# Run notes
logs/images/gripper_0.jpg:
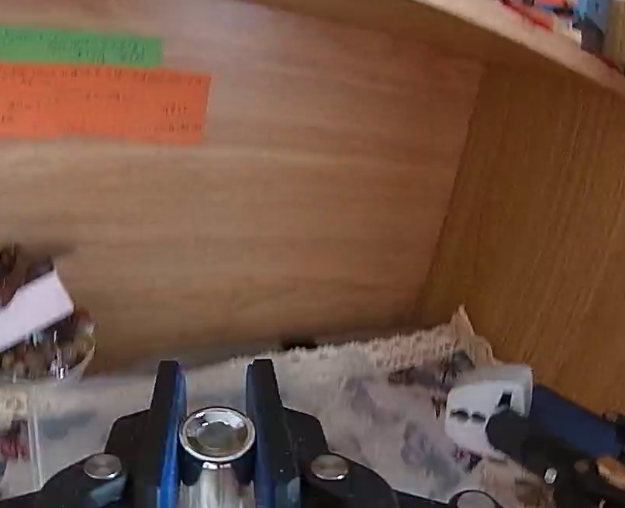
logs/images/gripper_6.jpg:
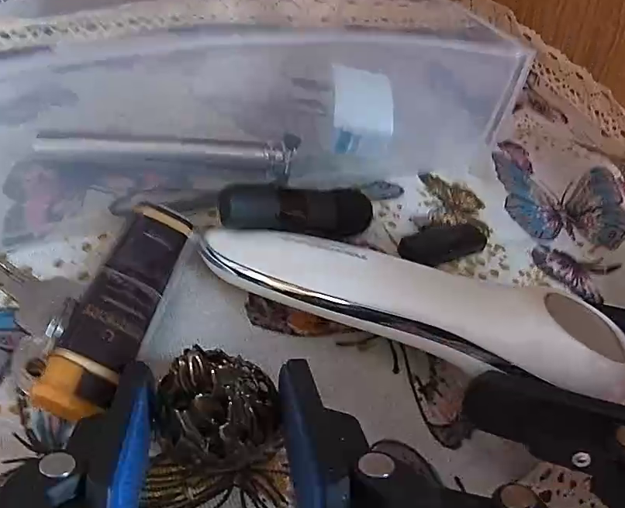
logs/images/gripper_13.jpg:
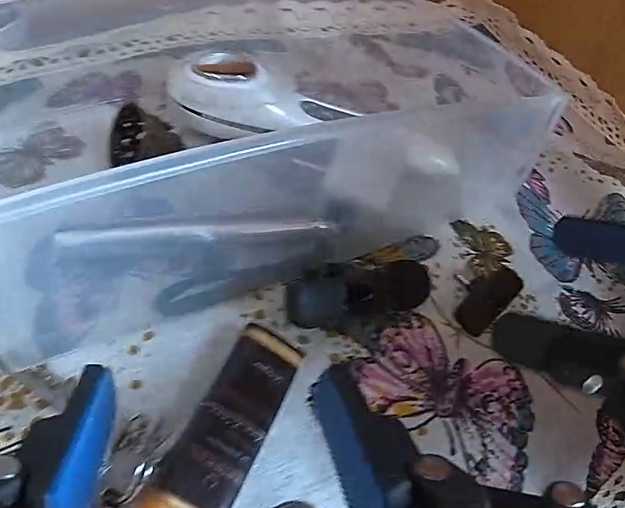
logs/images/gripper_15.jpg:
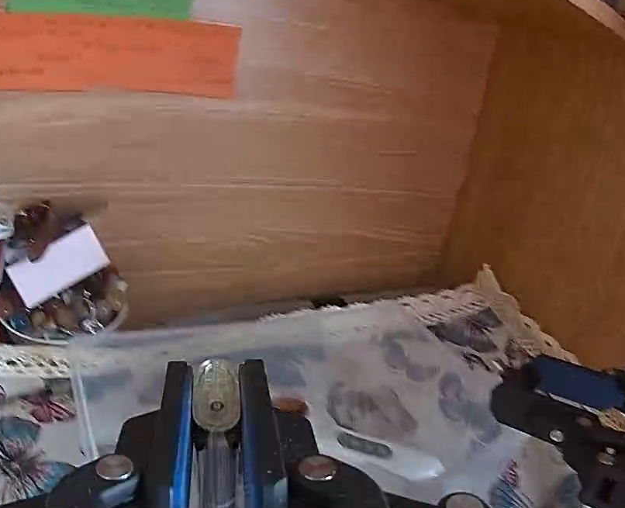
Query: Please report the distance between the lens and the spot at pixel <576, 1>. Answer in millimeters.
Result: Depth: 241 millimeters.
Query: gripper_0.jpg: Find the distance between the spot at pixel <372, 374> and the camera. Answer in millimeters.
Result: It's 483 millimeters away.
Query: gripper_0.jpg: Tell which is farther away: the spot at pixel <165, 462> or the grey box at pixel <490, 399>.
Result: The grey box at pixel <490, 399> is further.
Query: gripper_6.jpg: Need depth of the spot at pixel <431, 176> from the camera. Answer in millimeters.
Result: About 234 millimeters from the camera.
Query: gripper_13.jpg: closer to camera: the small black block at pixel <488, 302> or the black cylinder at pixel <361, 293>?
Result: The black cylinder is closer to the camera.
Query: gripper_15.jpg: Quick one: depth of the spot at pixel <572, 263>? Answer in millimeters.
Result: Maybe 444 millimeters.
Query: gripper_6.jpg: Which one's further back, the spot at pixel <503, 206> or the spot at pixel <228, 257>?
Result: The spot at pixel <503, 206> sits farther back.
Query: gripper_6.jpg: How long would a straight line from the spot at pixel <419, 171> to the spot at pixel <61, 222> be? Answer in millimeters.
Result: roughly 166 millimeters
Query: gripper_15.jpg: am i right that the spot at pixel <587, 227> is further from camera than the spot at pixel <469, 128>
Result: no
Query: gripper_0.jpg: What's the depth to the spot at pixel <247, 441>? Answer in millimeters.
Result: Its depth is about 90 millimeters.
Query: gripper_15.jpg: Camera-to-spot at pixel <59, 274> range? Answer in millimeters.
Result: It's roughly 304 millimeters from the lens.
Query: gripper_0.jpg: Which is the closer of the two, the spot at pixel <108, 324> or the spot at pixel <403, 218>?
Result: It's the spot at pixel <108, 324>.
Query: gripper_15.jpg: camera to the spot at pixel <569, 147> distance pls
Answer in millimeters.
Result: It's about 438 millimeters away.
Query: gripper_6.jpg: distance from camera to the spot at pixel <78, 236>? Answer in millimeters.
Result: Roughly 156 millimeters from the viewpoint.
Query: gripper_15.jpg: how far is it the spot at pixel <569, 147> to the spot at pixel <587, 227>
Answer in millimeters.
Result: ~82 millimeters
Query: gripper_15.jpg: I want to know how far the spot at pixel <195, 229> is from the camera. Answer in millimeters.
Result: Around 430 millimeters.
